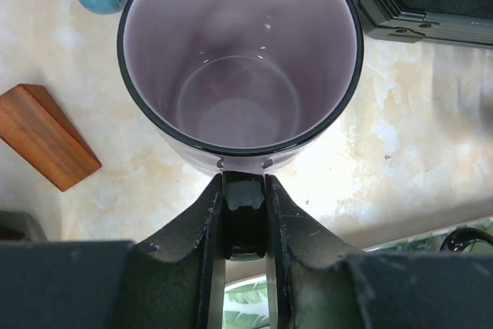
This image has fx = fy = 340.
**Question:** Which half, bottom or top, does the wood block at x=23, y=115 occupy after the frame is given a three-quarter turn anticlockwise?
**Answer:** top

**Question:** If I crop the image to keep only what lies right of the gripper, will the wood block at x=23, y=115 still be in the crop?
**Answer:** no

